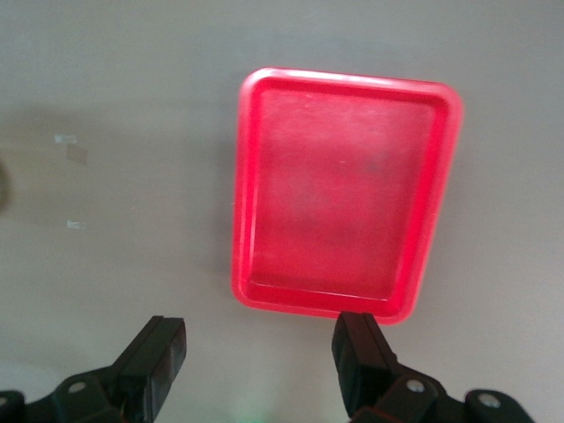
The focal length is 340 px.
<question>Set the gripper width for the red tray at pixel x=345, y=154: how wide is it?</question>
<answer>26.5 cm</answer>
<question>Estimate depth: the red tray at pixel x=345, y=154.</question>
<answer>45.1 cm</answer>
